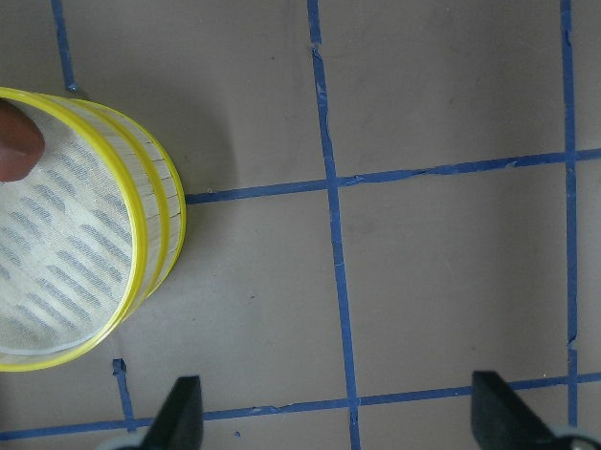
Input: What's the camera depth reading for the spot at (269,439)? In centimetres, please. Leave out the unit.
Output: 48.8
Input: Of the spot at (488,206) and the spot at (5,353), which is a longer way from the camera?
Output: spot at (488,206)
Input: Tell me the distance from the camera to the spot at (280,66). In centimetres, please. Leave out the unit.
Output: 42.3
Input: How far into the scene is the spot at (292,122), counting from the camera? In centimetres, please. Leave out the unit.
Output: 43.1
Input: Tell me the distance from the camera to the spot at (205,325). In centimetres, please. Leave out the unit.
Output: 46.8
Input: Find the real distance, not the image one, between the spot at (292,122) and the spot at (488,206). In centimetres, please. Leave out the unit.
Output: 21.1
